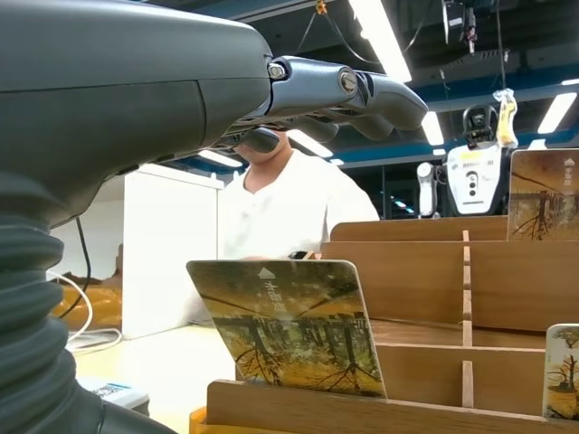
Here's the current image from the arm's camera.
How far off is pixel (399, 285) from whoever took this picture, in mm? I'd say 251 millimeters.
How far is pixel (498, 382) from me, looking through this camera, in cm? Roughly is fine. 14 centimeters from the camera.
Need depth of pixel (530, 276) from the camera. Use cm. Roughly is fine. Estimated at 21 centimeters.
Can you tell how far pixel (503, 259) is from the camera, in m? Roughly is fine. 0.22 meters.
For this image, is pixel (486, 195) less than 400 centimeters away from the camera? yes
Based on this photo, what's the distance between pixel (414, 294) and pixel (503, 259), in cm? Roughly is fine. Just about 6 centimeters.
